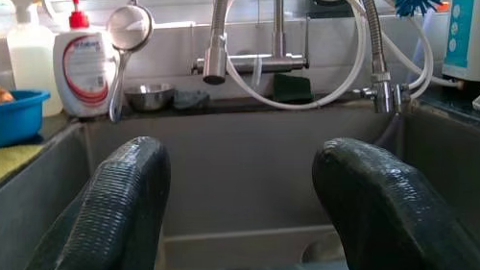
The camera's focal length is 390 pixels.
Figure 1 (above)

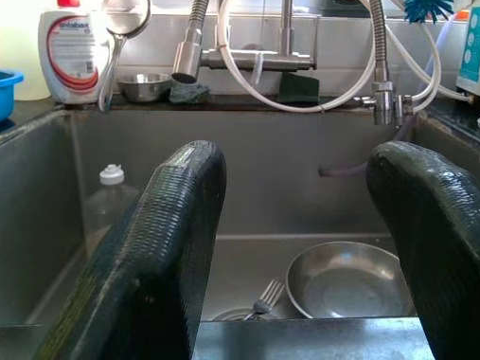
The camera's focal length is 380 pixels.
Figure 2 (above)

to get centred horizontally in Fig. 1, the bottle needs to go right.
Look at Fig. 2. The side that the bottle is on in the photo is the left.
